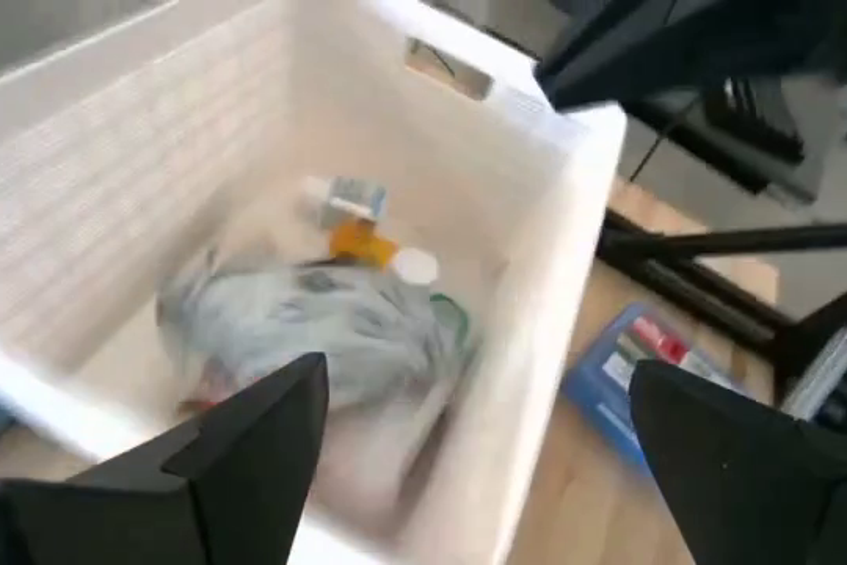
Prompt: Operator check: the orange vial at pixel (359, 244) left or right of TCP? Answer in JSON.
Response: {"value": "left"}

Prompt: Operator check: the grey patterned pouch at pixel (312, 320) left or right of TCP? Answer in JSON.
Response: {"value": "left"}

Prompt: Operator check: the white pill bottle at pixel (416, 266) left or right of TCP? Answer in JSON.
Response: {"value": "left"}

Prompt: How far forward is the orange vial at pixel (359, 244), measured from the fingertips along where the gripper points? Give it in centimetres. Answer in JSON.
Response: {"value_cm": 34.3}

Prompt: Ignoring left-right and up-down, how far ahead of the fingers along the tool axis is the white pill bottle at pixel (416, 266)? Give it in centimetres. Answer in JSON.
Response: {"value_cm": 29.3}

Prompt: Find the depth of the grey patterned pouch at pixel (312, 320). Give it in centimetres. Answer in JSON.
Response: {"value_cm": 30.6}

